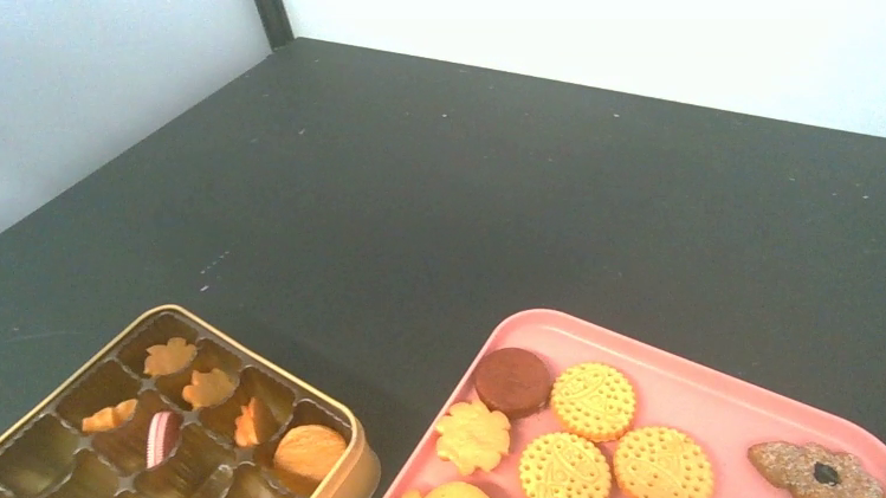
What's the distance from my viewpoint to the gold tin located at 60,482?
About 27.5 cm.
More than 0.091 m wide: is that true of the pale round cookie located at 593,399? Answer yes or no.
No.
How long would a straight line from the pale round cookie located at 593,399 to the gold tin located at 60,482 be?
About 29.7 cm.
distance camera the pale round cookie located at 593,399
About 29.1 cm.
